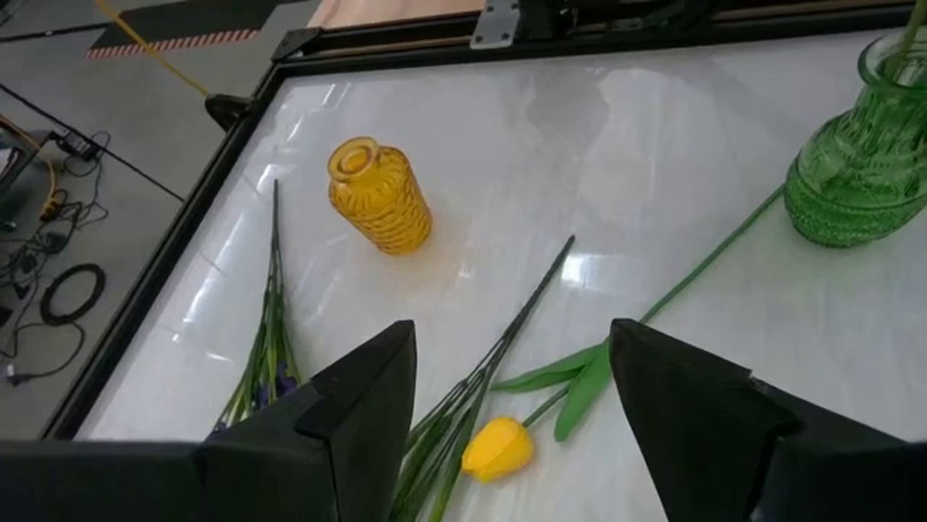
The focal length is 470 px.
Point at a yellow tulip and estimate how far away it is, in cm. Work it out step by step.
Pixel: (500, 448)
Edges: (474, 476), (523, 427)
Span in pixels = √((523 - 474)² + (476 - 427)²) = 69 px
Real span ≈ 4.4 cm
Distance = focal length × real span / span in pixels = 470 × 4.4 / 69 = 30.0 cm
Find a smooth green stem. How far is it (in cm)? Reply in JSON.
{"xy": [552, 400], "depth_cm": 32.2}
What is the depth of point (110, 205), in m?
2.216
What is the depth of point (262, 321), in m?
0.426
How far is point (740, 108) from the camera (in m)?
0.408
